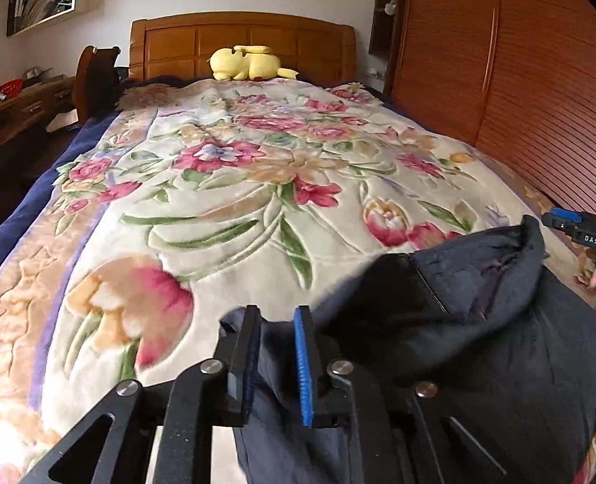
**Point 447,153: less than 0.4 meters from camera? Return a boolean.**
False

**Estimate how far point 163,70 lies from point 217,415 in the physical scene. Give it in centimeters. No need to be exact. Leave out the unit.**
173

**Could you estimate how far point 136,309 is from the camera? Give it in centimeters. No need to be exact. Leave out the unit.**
25

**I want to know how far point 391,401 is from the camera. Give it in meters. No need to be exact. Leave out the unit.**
0.07

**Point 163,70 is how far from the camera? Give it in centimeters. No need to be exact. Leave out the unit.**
123

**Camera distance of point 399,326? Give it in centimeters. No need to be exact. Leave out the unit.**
24

